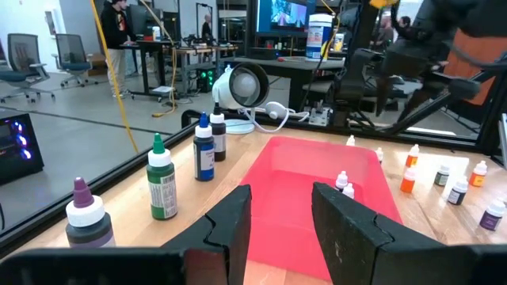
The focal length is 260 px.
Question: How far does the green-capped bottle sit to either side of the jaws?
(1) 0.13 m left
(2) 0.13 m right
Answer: 1

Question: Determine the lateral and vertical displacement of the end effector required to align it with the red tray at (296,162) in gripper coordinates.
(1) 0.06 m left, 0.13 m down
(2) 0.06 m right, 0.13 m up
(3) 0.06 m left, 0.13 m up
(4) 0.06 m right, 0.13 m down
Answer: 4

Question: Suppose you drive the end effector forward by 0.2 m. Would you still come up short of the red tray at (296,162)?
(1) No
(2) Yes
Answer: 2

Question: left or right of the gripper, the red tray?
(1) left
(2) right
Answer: 2

